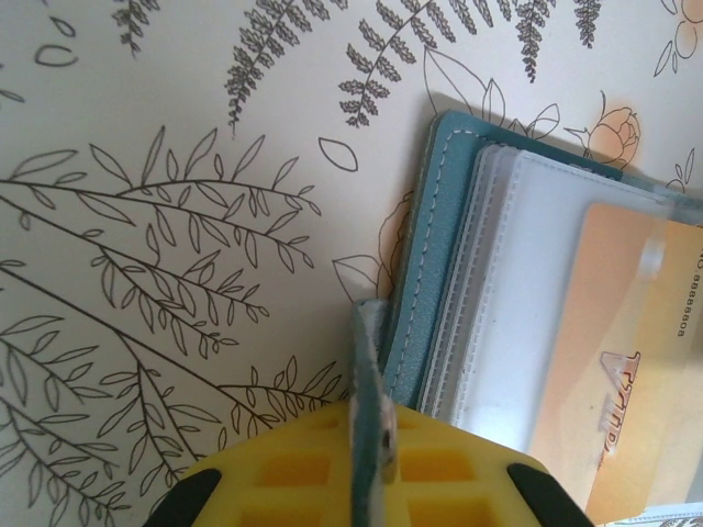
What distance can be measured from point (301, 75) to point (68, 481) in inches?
3.24

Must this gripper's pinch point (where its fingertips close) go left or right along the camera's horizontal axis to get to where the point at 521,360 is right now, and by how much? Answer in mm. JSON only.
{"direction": "right", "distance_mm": 35}

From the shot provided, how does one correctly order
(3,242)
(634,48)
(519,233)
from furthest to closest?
1. (634,48)
2. (519,233)
3. (3,242)

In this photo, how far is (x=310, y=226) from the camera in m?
0.08

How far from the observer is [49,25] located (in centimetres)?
6.1

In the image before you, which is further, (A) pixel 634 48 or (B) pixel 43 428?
(A) pixel 634 48

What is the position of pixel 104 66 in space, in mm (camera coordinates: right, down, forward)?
(-38, -30, 65)

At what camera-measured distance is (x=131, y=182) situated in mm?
69

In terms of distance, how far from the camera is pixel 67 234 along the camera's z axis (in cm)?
6.7

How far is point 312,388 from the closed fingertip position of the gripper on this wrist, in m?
0.01

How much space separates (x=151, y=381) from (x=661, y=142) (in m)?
0.14

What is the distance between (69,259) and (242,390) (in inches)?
1.49

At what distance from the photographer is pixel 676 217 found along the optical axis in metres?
0.12

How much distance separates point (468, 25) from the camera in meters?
0.09

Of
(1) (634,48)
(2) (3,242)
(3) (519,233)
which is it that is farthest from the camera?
(1) (634,48)

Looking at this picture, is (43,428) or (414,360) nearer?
(43,428)

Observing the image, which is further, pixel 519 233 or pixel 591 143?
pixel 591 143

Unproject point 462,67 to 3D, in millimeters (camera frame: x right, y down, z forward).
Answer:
(23, -41, 89)

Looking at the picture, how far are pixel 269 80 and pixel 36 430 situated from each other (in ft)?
0.23

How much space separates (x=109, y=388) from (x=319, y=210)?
49 millimetres

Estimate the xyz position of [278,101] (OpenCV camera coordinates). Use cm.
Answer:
(-1.4, -2.9, 7.6)

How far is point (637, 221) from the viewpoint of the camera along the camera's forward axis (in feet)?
0.33

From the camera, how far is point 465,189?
8.9 cm

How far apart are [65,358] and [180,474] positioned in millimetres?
31

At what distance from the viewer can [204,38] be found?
69mm

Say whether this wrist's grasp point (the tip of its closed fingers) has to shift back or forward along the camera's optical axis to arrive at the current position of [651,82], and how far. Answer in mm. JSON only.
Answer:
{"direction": "forward", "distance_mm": 19}

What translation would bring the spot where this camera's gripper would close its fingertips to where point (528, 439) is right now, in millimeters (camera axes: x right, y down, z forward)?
(40, 7, 7)
